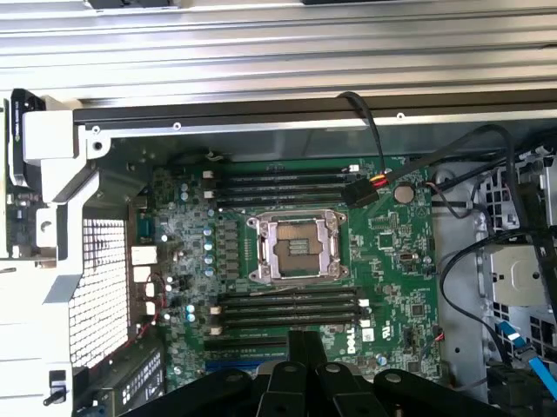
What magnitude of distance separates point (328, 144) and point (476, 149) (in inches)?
6.08

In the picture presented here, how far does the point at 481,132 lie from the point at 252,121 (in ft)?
0.510

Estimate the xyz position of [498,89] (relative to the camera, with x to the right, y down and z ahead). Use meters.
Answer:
(0.252, -0.141, 0.387)

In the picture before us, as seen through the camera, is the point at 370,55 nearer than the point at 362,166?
No

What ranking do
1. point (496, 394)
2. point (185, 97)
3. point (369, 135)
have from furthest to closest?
point (185, 97)
point (496, 394)
point (369, 135)

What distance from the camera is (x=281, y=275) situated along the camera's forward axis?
35.4 cm

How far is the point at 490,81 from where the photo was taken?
388 millimetres

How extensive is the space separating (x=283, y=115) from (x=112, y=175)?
13.1 cm

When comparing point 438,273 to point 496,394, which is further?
point 438,273

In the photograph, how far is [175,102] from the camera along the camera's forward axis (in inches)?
15.13

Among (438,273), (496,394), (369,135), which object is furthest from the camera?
(438,273)

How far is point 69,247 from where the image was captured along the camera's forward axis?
222 mm

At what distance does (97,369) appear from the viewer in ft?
0.835

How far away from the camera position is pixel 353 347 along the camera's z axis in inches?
13.93

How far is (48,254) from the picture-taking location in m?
0.328

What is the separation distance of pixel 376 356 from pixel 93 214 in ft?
0.985

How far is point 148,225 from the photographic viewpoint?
35.5 centimetres

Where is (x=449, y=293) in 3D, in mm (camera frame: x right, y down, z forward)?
(183, 86, 363)

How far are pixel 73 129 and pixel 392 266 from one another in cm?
30.8

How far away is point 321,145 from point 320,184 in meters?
0.062

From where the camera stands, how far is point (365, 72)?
38.7 cm

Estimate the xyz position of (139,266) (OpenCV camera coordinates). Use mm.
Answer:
(-134, 52, 331)
